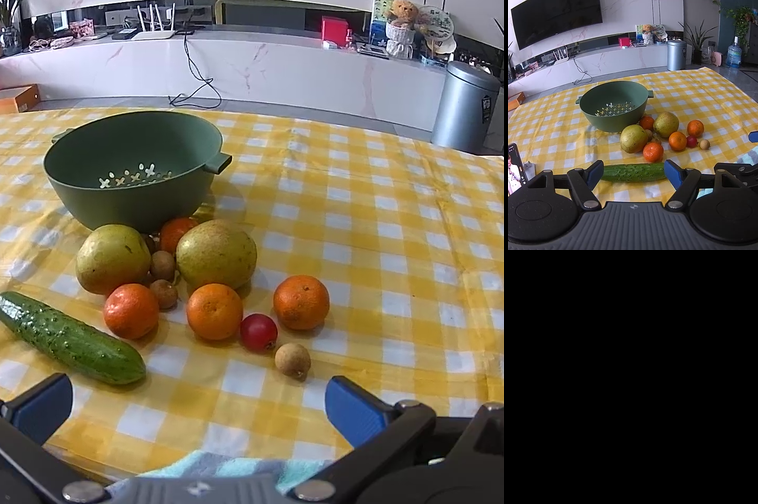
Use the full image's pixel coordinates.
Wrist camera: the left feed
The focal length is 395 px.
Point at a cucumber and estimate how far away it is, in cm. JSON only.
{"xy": [70, 338], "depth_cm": 28.5}
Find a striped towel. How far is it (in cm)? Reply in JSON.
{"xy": [233, 467], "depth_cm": 21.3}
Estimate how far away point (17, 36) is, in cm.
179.3
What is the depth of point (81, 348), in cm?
28.1
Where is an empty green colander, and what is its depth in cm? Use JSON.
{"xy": [133, 173], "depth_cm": 50.3}
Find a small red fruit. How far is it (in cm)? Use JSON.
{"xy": [259, 333], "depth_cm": 30.3}
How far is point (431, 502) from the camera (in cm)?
4.8
